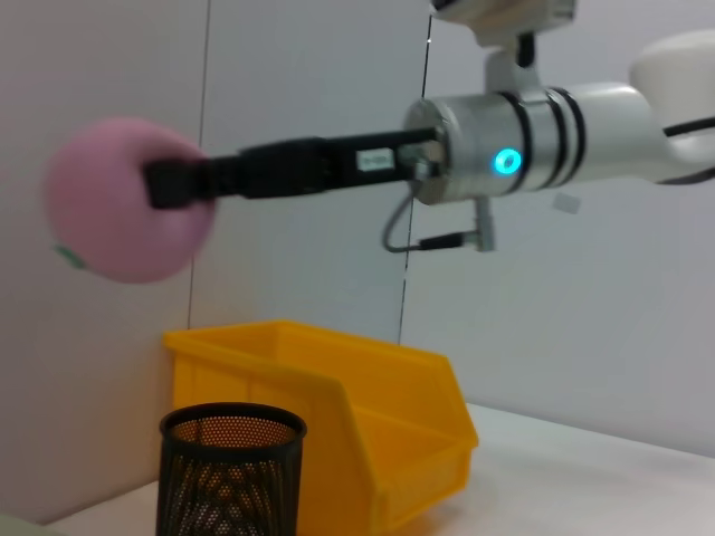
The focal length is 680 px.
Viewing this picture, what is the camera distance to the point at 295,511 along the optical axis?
1.275 ft

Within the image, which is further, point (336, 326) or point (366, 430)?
point (336, 326)

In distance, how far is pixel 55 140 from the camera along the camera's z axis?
45.0 centimetres

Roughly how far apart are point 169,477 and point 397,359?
0.247 metres

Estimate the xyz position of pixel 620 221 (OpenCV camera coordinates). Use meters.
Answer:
(0.315, -0.057, 0.797)

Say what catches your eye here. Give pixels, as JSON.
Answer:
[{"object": "black mesh pen holder", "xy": [230, 469]}]

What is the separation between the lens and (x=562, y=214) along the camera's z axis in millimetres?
827

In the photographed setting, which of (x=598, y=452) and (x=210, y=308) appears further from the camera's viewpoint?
(x=598, y=452)

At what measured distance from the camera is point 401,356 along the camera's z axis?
567 mm

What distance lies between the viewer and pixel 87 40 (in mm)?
461

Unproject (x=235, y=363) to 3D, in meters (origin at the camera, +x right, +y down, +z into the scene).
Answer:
(-0.084, 0.068, 0.499)

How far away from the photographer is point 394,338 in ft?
3.035

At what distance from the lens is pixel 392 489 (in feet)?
1.439

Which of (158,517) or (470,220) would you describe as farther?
(470,220)

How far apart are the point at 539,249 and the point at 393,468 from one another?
0.390 metres

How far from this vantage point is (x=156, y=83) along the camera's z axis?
516 millimetres

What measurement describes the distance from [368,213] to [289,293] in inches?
6.81

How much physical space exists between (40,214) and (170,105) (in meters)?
0.137
